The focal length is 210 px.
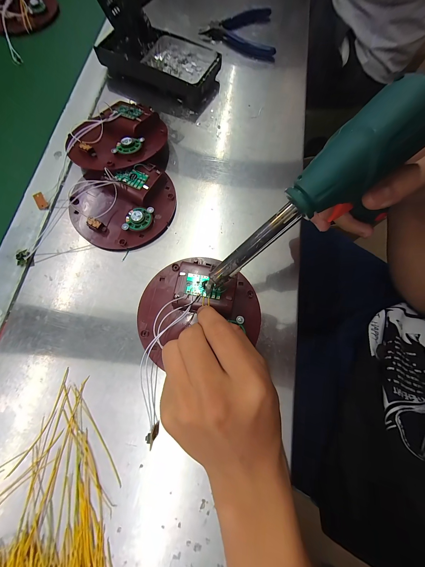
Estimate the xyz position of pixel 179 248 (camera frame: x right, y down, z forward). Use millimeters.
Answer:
(-37, -39, 240)

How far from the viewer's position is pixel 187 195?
26.2 cm

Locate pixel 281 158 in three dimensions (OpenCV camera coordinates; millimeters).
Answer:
(107, -193, 328)

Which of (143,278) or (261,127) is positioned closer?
(143,278)

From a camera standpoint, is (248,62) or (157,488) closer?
(157,488)

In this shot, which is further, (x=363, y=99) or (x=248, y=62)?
(x=363, y=99)

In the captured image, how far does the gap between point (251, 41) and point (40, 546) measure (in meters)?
0.650

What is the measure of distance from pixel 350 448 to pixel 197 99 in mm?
501

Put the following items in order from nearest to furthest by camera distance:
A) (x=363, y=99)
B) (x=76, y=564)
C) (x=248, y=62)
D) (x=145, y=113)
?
(x=76, y=564), (x=145, y=113), (x=248, y=62), (x=363, y=99)

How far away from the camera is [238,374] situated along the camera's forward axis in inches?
5.10

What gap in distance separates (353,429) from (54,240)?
431mm

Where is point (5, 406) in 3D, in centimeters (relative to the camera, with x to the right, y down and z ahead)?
(-19.0, 11.2, 19.5)

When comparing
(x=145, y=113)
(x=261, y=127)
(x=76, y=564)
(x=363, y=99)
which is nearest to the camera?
(x=76, y=564)

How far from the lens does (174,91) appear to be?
29.9 centimetres

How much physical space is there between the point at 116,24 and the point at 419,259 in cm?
51.4

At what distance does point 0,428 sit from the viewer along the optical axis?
0.626ft

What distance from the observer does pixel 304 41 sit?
40.2cm

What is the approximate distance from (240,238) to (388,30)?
71.4 cm

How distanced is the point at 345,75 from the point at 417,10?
0.471ft

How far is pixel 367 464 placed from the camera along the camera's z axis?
0.248 meters

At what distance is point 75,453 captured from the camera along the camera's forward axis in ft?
0.606

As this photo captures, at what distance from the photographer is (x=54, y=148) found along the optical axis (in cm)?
27.9

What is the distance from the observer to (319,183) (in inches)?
5.27
